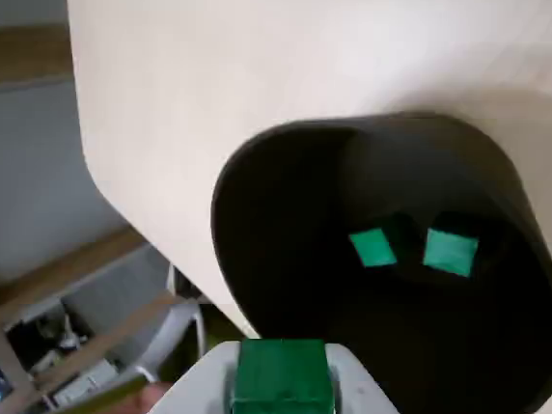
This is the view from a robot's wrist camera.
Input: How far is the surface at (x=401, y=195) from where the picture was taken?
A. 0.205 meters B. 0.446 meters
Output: A.
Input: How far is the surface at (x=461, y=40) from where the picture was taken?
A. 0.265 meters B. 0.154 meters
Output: B.
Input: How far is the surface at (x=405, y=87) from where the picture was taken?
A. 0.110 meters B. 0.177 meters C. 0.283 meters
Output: B.
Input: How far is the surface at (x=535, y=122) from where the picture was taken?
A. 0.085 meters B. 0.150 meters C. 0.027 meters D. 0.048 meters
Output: B.
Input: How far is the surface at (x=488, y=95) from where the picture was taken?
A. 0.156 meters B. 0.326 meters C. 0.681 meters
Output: A.
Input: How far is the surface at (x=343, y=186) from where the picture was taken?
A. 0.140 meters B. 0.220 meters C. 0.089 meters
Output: B.
